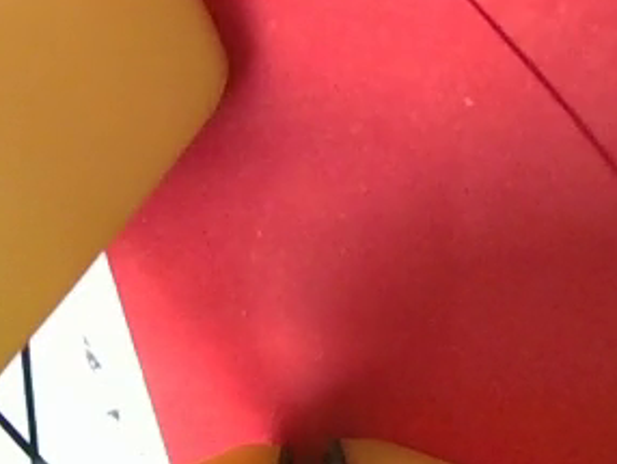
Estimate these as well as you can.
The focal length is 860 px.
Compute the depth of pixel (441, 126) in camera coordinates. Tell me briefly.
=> The picture puts pixel (441, 126) at a depth of 7.1 centimeters.
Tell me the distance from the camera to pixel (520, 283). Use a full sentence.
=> Relative to the camera, pixel (520, 283) sits at a depth of 7.1 centimeters.
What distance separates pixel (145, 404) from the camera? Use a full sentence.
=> Seen from the camera, pixel (145, 404) lies at a depth of 13.2 centimeters.
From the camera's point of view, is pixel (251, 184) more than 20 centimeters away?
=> No
